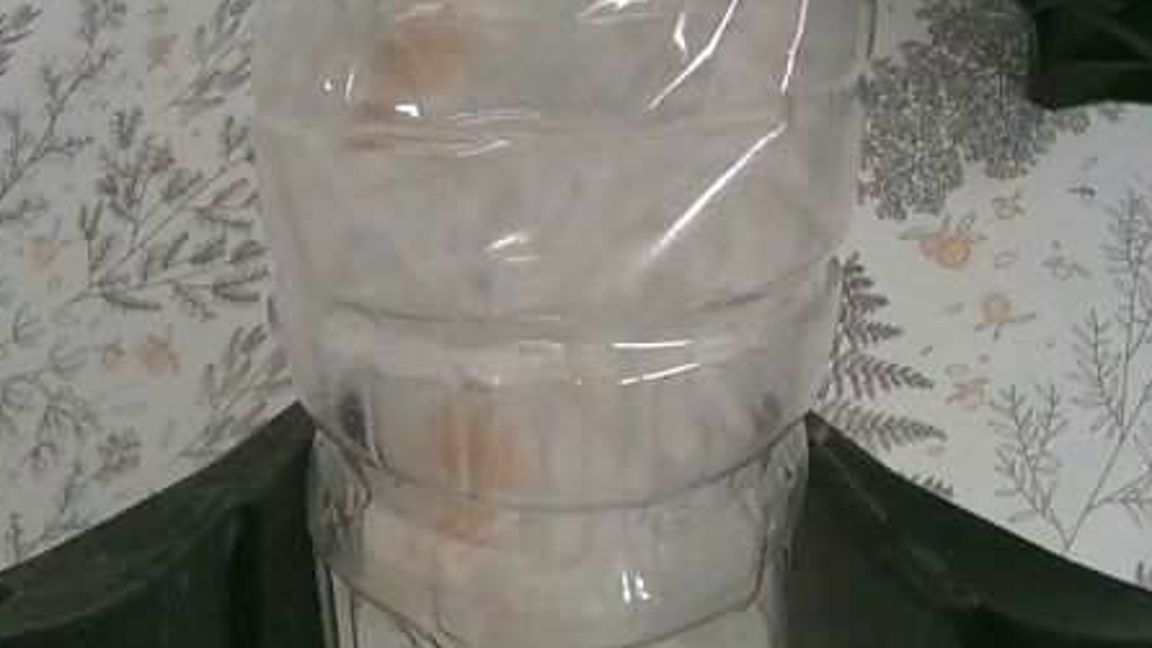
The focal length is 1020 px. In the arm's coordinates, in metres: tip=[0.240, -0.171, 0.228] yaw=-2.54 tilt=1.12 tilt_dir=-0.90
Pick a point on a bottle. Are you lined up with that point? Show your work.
Bottle: at (569, 9)
Spot straight below the gripper: (649, 484)
Error right in the picture: about 0.010 m (as if seen from straight overhead; perspective puts the point's pixel left of the landing spot)
Error up in the picture: about 0.029 m
Picture right, in the arm's axes = (cos(yaw), sin(yaw)) = (cos(-2.54), sin(-2.54)) = (-0.824, -0.566)
Picture up, in the arm's axes = (-sin(yaw), cos(yaw)) = (0.566, -0.824)
Move = error right * picture right + error up * picture up = 0.010 * (-0.824, -0.566) + 0.029 * (0.566, -0.824) = (0.008, -0.030) m
New position = tip + move = (0.240, -0.171) + (0.008, -0.030) = (0.248, -0.201) m
Length of the move = sqrt(0.008^2 + (-0.030)^2) = 0.031 m
Lined up (within 0.02 m)? 0.031 >= 0.02, so no
